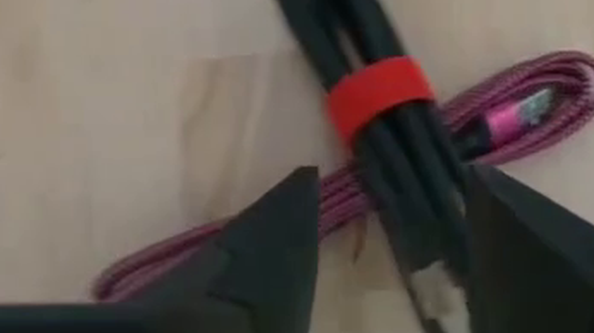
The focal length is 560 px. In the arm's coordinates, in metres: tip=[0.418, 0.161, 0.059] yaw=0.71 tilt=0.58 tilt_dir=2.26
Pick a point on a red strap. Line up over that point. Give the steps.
Red strap: pixel (385, 86)
Spot straight below the gripper: (384, 194)
Error right in the image ≈ 0.001 m
Error up in the image ≈ 0.027 m
Image right, in the arm's axes = (cos(yaw), sin(yaw)) = (cos(0.71), sin(0.71)) = (0.758, 0.652)
Image up, in the arm's axes = (-sin(yaw), cos(yaw)) = (-0.652, 0.758)
Move = error right × image right + error up × image up = 0.001 × (0.758, 0.652) + 0.027 × (-0.652, 0.758) = (-0.017, 0.021) m
Target = tip + move = (0.418, 0.161) + (-0.017, 0.021) = (0.401, 0.182) m
Distance to move = √((-0.017)² + 0.021²) = 0.027 m
Already lined up (within 0.02 m)? 0.027 ≥ 0.02, so no
